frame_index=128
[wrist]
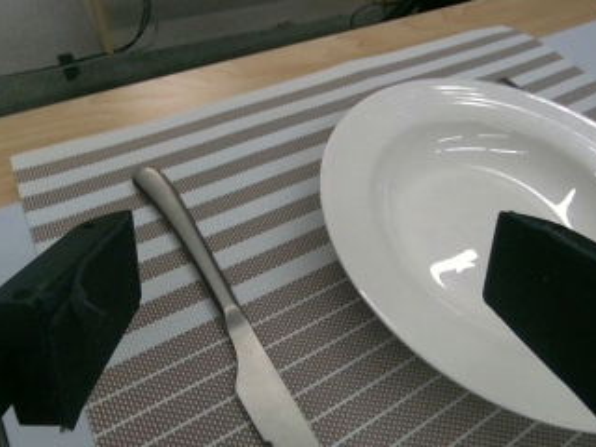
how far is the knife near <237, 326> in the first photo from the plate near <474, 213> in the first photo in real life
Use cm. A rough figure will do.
The distance from the plate near <474, 213> in the first photo to the knife near <237, 326> in the first photo is 16 centimetres.
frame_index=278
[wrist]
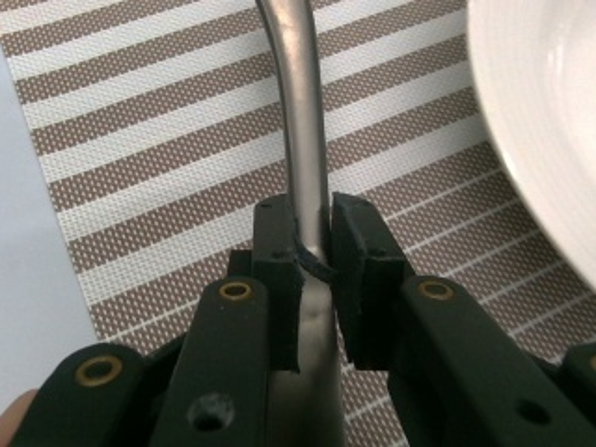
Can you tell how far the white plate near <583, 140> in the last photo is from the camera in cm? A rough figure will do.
The camera sees the white plate near <583, 140> in the last photo at a depth of 15 centimetres.
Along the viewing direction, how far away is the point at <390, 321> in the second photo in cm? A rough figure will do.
The point at <390, 321> in the second photo is at a depth of 8 centimetres.
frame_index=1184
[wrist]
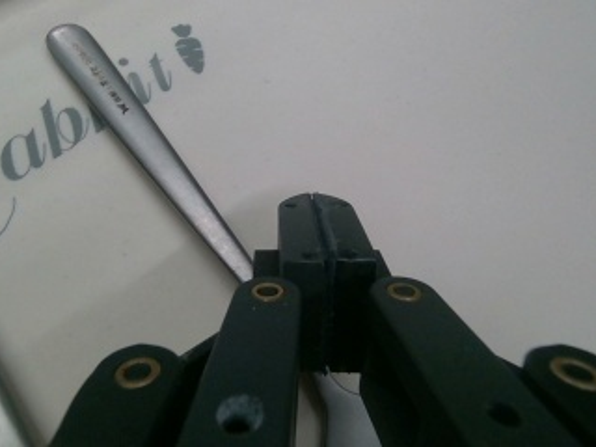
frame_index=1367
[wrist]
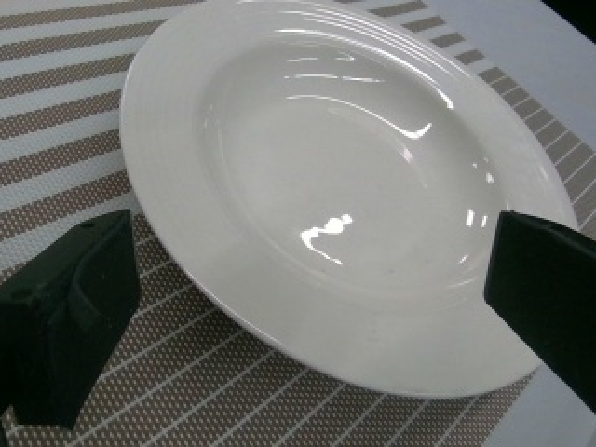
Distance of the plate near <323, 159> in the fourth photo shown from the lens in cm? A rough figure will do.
The plate near <323, 159> in the fourth photo shown has a depth from the camera of 21 centimetres.
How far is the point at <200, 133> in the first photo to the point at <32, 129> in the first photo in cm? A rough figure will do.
The direct distance between the point at <200, 133> in the first photo and the point at <32, 129> in the first photo works out to 12 centimetres.
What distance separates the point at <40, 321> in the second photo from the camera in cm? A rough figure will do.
The depth of the point at <40, 321> in the second photo is 12 centimetres.
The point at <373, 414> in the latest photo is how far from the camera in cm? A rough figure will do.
The camera depth at the point at <373, 414> in the latest photo is 15 centimetres.
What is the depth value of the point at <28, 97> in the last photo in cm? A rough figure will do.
From where the picture was taken, the point at <28, 97> in the last photo is about 17 centimetres away.
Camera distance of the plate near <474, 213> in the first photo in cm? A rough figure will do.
The plate near <474, 213> in the first photo appears at a camera distance of 25 centimetres.
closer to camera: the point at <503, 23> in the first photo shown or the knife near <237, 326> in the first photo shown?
The point at <503, 23> in the first photo shown and the knife near <237, 326> in the first photo shown differ in depth, and the closer of them is the knife near <237, 326> in the first photo shown.
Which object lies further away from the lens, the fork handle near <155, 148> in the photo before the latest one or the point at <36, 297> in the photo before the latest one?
Given the fork handle near <155, 148> in the photo before the latest one and the point at <36, 297> in the photo before the latest one, the farther one from the lens is the fork handle near <155, 148> in the photo before the latest one.
